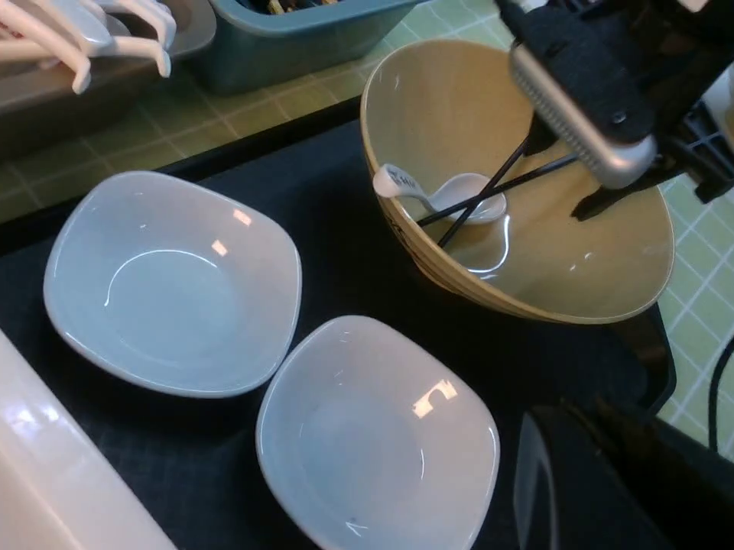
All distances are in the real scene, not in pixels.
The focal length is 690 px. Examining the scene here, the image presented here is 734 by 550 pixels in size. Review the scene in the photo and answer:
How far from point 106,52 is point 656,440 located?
0.294m

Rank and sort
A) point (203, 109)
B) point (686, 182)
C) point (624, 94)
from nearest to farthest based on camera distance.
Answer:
point (624, 94) < point (203, 109) < point (686, 182)

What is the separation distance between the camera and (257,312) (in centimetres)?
37.5

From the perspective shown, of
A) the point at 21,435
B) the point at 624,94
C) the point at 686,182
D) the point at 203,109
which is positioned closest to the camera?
the point at 21,435

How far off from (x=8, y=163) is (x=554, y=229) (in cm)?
35.7

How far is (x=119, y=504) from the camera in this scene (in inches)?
6.85

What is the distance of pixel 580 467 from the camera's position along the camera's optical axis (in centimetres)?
9.3

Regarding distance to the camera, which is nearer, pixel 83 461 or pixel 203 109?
pixel 83 461

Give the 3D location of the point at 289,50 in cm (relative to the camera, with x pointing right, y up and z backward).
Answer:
(-5.2, 15.0, -46.1)

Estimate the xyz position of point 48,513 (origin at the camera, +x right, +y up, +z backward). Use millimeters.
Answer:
(-79, -59, -167)

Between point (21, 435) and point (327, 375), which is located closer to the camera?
point (21, 435)

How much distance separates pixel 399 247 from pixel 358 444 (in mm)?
154

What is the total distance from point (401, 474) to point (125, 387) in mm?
150

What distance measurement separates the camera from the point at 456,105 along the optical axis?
503 mm

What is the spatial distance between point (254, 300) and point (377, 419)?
9.5cm

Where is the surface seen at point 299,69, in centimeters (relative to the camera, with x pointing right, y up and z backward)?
(-5.0, 15.2, -51.1)

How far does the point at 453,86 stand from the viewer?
1.628 ft

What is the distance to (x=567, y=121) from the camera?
30.9cm

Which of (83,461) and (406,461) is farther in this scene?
(406,461)

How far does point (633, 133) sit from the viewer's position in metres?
0.300

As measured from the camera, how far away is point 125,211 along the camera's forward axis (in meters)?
0.367

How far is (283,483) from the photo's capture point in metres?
0.327

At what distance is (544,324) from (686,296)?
16.7 cm
